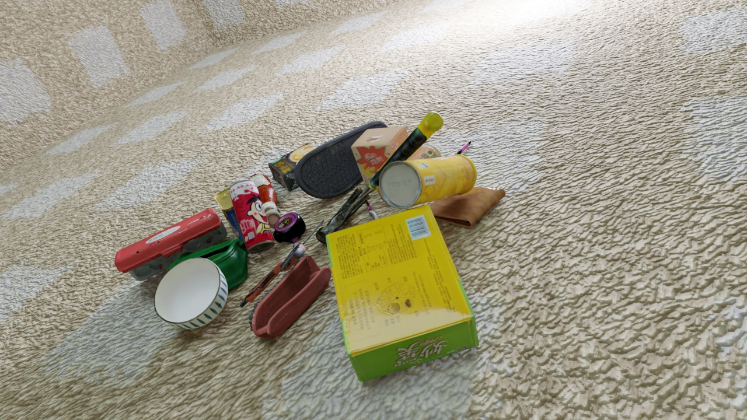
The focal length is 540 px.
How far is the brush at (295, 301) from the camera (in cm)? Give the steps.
Edge pixels: (326, 266), (259, 337)
True size parallel to the image plane ≈ 14.6 cm
Size in the image = √((326 - 259)² + (337 - 266)²) = 98 px
Depth = focal length · true size / size in the image = 540 · 14.6 / 98 = 80.4 cm
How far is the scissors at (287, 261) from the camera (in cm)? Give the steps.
Edge pixels: (323, 221), (241, 307)
True size parallel to the image plane ≈ 19.6 cm
Size in the image = √((323 - 241)² + (307 - 221)²) = 119 px
Depth = focal length · true size / size in the image = 540 · 19.6 / 119 = 88.9 cm
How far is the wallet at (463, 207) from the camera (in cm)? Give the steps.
Edge pixels: (435, 218), (505, 193)
True size parallel to the image plane ≈ 12.9 cm
Size in the image = √((505 - 435)² + (218 - 193)²) = 74 px
Depth = focal length · true size / size in the image = 540 · 12.9 / 74 = 94.1 cm
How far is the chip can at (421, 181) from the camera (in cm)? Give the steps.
Edge pixels: (377, 187), (476, 176)
True size parallel to the image plane ≈ 15.7 cm
Size in the image = √((476 - 377)² + (187 - 176)²) = 100 px
Depth = focal length · true size / size in the image = 540 · 15.7 / 100 = 84.8 cm
